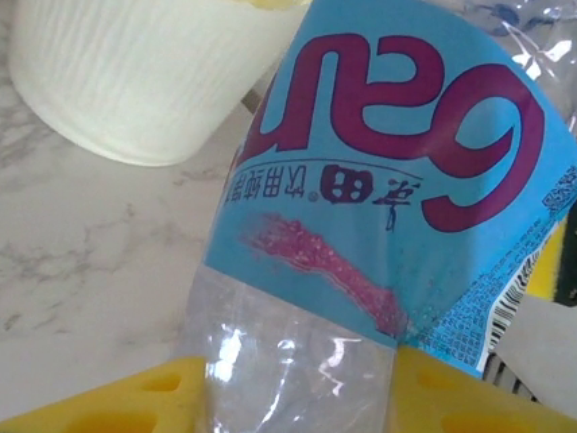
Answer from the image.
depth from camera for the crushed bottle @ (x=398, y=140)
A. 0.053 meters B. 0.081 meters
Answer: B
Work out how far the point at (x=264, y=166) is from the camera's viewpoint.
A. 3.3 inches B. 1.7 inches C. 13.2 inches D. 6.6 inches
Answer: A
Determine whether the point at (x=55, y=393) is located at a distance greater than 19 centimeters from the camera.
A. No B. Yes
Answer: B
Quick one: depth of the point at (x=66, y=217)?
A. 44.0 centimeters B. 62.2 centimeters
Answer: A
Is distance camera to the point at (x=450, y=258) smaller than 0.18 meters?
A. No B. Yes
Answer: B
